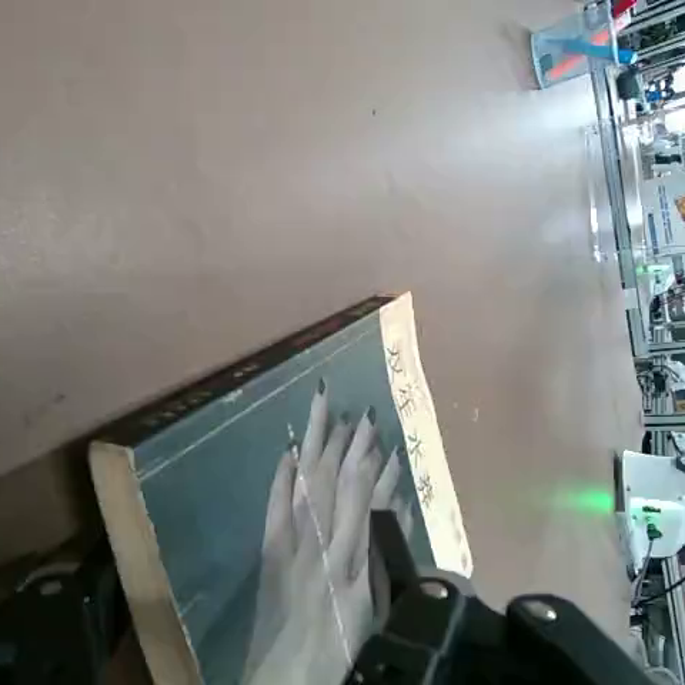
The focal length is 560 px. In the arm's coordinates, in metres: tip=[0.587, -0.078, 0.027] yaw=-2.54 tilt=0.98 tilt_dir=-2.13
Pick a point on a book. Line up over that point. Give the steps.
Book: at (276, 530)
Where the gripper would land: (261, 530)
Error right in the image ≈ 0.007 m
Error up in the image ≈ -0.001 m
Image right, in the arm's axes = (cos(yaw), sin(yaw)) = (cos(-2.54), sin(-2.54)) = (-0.824, -0.566)
Image up, in the arm's axes = (-sin(yaw), cos(yaw)) = (0.566, -0.824)
Move = error right * image right + error up * image up = 0.007 * (-0.824, -0.566) + (-0.001) * (0.566, -0.824) = (-0.006, -0.003) m
Goal = tip + move = (0.587, -0.078) + (-0.006, -0.003) = (0.581, -0.081) m
Distance to move = sqrt((-0.006)^2 + (-0.003)^2) = 0.007 m
Lined up to begin with (within 0.02 m)? 0.007 < 0.02, so yes
